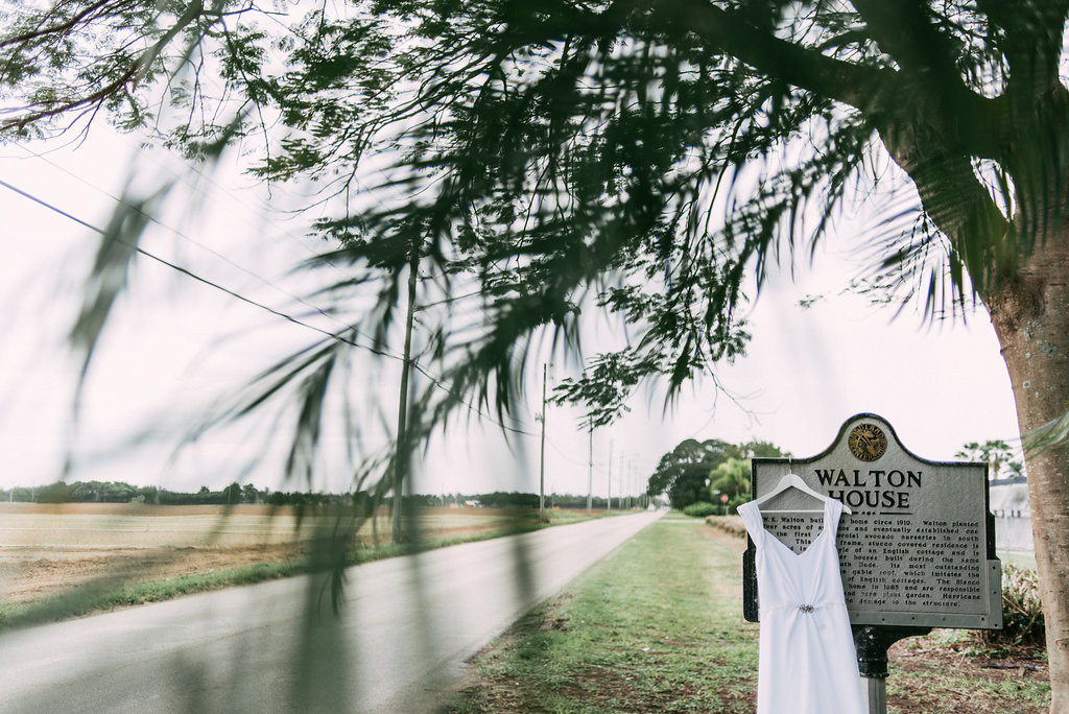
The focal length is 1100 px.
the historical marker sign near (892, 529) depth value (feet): 15.3
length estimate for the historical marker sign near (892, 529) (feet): 3.9
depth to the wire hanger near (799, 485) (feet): 15.1
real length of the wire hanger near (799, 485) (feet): 1.3
